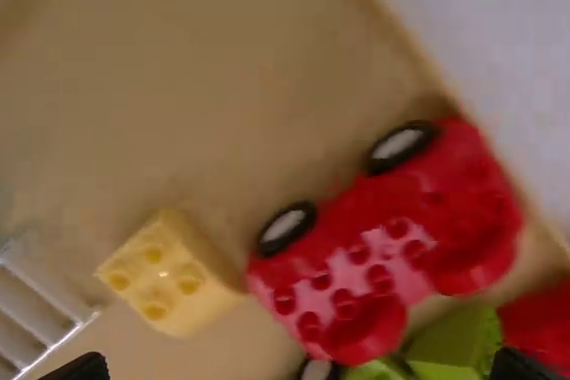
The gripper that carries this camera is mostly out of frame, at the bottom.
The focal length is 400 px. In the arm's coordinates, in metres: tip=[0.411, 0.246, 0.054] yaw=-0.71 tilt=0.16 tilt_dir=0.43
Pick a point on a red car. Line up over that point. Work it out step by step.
Red car: pixel (429, 224)
Where the gripper would land: (291, 286)
Offset right in the picture ≈ 0.046 m
Offset up in the picture ≈ 0.023 m
Picture right, in the arm's axes = (cos(yaw), sin(yaw)) = (cos(-0.71), sin(-0.71)) = (0.758, -0.652)
Picture up, in the arm's axes = (-sin(yaw), cos(yaw)) = (0.652, 0.758)
Move = offset right · picture right + offset up · picture up = 0.046 · (0.758, -0.652) + 0.023 · (0.652, 0.758) = (0.050, -0.013) m
Goal = tip + move = (0.411, 0.246) + (0.050, -0.013) = (0.461, 0.233) m
Distance to move = √(0.050² + (-0.013)²) = 0.052 m
Lined up before moving (within 0.02 m)? 0.052 ≥ 0.02, so no
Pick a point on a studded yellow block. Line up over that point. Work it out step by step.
Studded yellow block: pixel (170, 272)
Where the gripper would land: (291, 286)
Offset right in the picture ≈ -0.043 m
Offset up in the picture ≈ 0.004 m
Picture right, in the arm's axes = (cos(yaw), sin(yaw)) = (cos(-0.71), sin(-0.71)) = (0.758, -0.652)
Picture up, in the arm's axes = (-sin(yaw), cos(yaw)) = (0.652, 0.758)
Move = offset right · picture right + offset up · picture up = -0.043 · (0.758, -0.652) + 0.004 · (0.652, 0.758) = (-0.030, 0.031) m
Goal = tip + move = (0.411, 0.246) + (-0.030, 0.031) = (0.381, 0.277) m
Distance to move = √((-0.030)² + 0.031²) = 0.043 m
Lined up before moving (within 0.02 m)? 0.043 ≥ 0.02, so no
